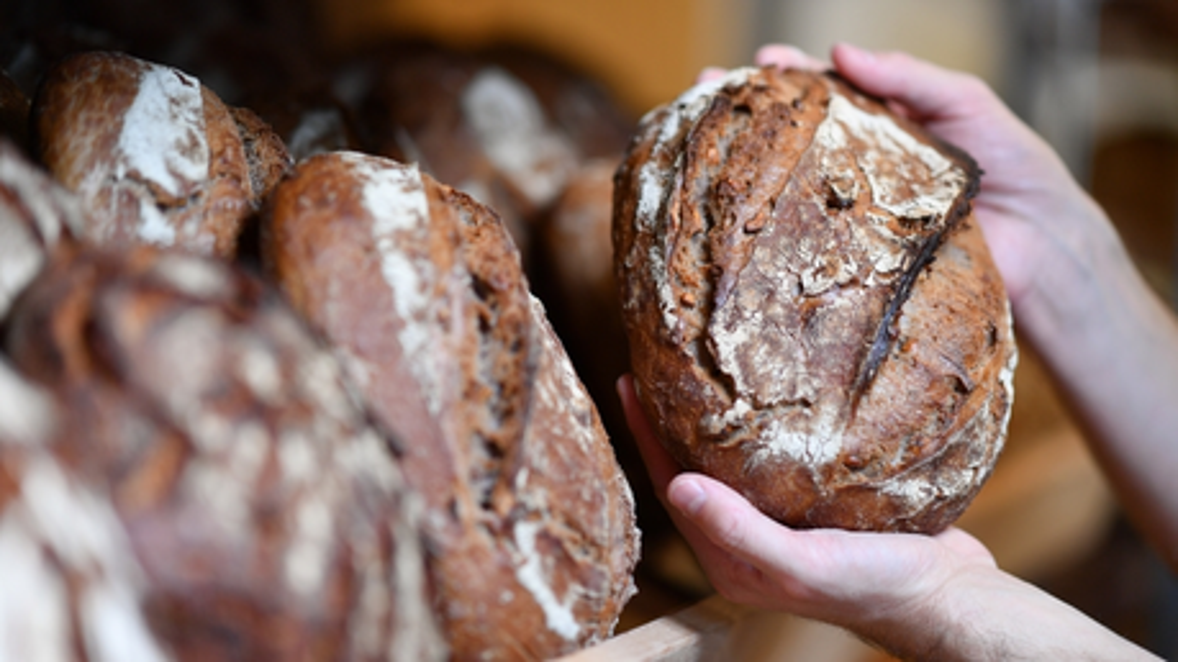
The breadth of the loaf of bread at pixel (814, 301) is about 17 centimetres.
